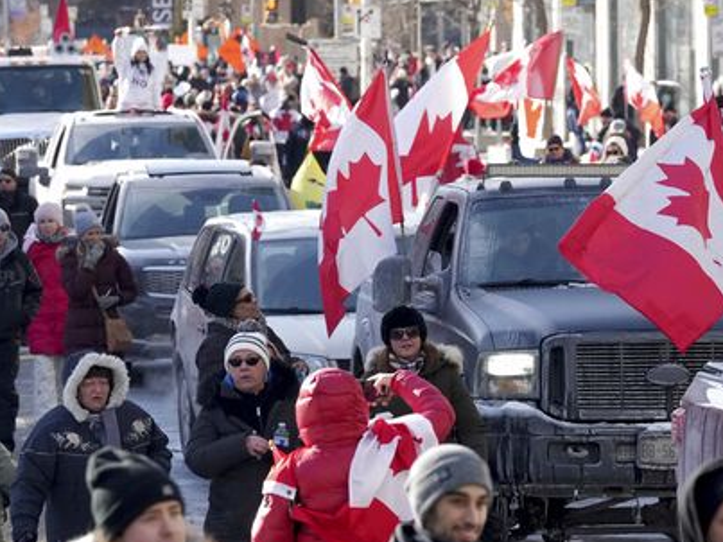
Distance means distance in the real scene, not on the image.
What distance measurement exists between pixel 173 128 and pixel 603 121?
15677 mm

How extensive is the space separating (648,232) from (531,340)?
3.58 ft

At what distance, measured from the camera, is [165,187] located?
23664mm

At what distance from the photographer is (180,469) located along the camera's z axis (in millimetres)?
18023

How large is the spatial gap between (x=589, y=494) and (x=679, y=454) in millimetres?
1978

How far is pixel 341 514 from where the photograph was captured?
8.44 metres

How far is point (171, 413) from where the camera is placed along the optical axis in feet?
67.3

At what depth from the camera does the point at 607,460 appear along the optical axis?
13723mm

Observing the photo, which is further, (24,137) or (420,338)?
(24,137)

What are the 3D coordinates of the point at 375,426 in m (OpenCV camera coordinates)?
(0.04, 0.44, 8.53)

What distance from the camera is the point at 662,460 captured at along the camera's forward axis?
13.8 meters

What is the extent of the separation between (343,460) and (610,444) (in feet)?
17.8

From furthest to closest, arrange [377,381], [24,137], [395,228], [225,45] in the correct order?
[225,45] → [24,137] → [395,228] → [377,381]

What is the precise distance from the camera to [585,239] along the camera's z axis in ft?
42.5

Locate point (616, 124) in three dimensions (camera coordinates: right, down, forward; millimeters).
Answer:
(2771, -1591, 32735)

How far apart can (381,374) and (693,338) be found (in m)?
2.35

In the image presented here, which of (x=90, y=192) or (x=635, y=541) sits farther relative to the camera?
(x=90, y=192)

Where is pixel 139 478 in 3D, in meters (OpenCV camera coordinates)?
(-0.43, 0.40, 5.77)

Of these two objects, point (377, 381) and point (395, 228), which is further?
point (395, 228)

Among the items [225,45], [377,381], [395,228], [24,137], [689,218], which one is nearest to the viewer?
[377,381]

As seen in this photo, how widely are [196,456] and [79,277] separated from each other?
29.0ft

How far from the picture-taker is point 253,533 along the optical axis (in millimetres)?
8535

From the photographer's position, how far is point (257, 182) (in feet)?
77.4
